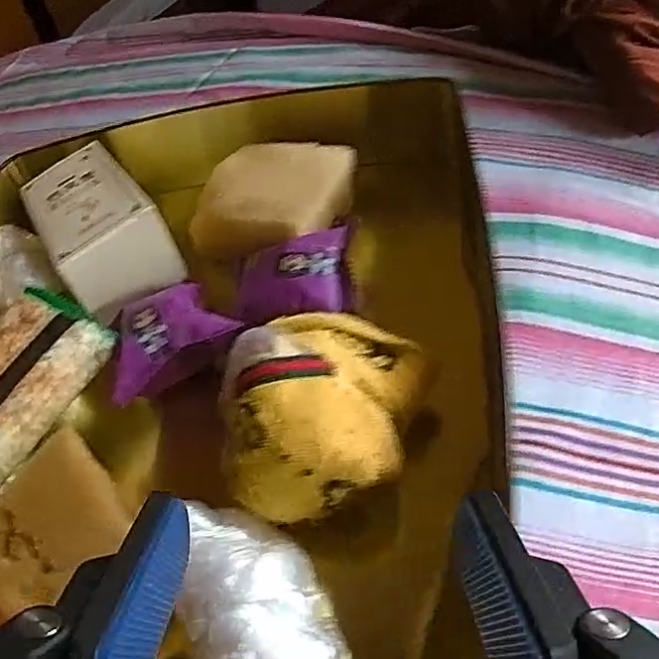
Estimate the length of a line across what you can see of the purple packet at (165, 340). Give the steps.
Physical span ≈ 3.7 cm
Endpoints: (143, 298), (185, 378)
Span in the image = √((185 − 143)² + (378 − 298)²) = 90 px
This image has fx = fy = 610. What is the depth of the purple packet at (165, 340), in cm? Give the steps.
Depth = focal length × physical span ÷ span in the image = 610 × 3.7 ÷ 90 = 25.1 cm
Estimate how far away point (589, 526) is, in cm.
18.8
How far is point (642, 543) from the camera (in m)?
0.18
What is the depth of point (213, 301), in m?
0.29
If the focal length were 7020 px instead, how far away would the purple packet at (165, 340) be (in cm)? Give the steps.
Depth = focal length × physical span ÷ span in the image = 7020 × 3.7 ÷ 90 = 288.6 cm
